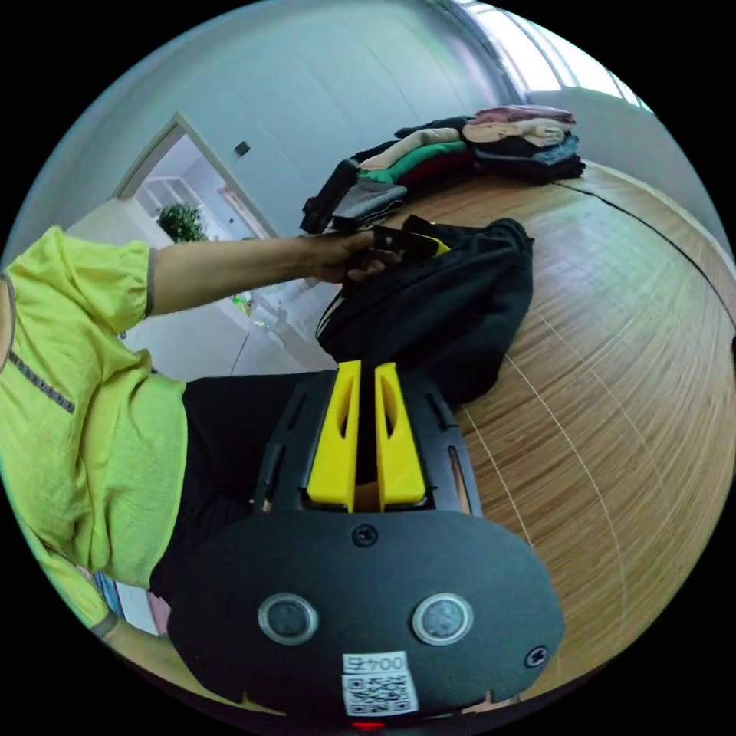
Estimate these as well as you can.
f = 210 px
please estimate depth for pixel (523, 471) Roughly 13.7 cm from the viewpoint.
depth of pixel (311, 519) Roughly 4.8 cm from the viewpoint.
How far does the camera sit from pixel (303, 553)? Maybe 4.0 cm.
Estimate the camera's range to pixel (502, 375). About 18.9 cm from the camera.
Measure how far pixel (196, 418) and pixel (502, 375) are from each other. That's roughly 41.7 cm.
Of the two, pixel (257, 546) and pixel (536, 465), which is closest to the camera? Closer: pixel (257, 546)
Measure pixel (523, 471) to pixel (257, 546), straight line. It comes to 18.4 cm.
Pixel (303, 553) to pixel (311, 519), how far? Looks like 0.9 cm.
